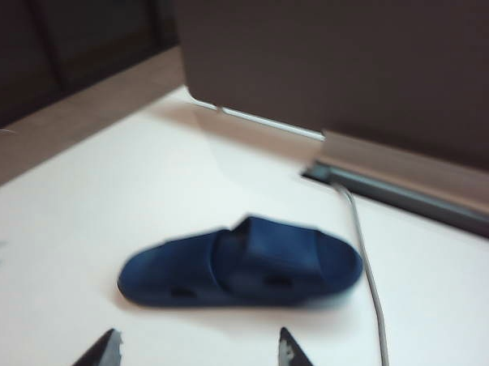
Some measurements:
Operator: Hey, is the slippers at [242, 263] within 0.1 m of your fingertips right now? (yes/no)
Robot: no
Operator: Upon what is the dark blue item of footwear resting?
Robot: On a white surface
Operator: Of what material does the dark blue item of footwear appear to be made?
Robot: It appears to be made of a rubbery or foam-like plastic.
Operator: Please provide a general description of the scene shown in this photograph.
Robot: A single dark blue slipper lies on its side on a white surface, with a thin, pale cable running nearby. A large dark panel stands behind it, and the dark tips of a gripper are visible at the bottom edge. The image is somewhat blurry.
